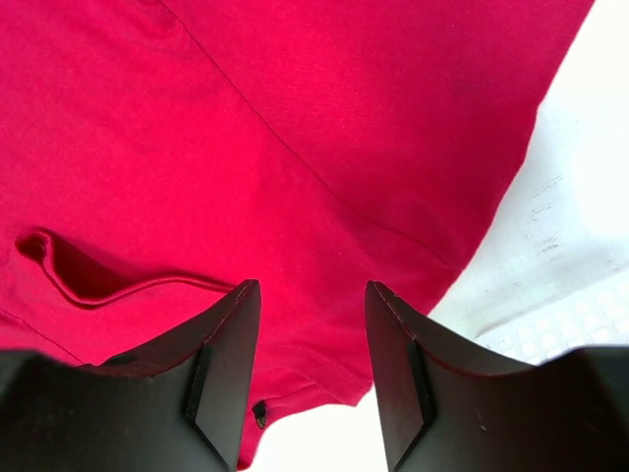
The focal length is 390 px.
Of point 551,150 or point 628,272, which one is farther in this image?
point 628,272

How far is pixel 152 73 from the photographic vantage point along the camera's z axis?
0.18m

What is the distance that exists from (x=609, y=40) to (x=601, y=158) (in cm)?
5.1

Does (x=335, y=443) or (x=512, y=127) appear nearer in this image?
(x=512, y=127)

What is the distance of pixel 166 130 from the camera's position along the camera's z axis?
0.19 metres

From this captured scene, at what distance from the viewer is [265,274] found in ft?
0.77

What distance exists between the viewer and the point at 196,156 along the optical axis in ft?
0.65

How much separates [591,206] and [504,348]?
9.1 centimetres

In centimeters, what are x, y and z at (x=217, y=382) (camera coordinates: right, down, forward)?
(-2.1, 3.4, 8.8)

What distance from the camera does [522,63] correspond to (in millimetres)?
160

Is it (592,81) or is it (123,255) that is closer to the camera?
(592,81)

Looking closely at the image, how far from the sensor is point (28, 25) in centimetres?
17.1

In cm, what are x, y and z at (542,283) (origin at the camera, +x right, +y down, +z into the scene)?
(13.1, 2.8, 21.8)

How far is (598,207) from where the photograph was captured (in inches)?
7.51

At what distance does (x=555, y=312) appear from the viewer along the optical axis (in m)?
0.21

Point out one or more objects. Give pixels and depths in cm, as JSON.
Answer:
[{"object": "red cloth", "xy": [88, 280], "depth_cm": 24.2}]

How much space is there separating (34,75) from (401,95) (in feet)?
0.57

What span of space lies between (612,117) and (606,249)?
2.86 inches
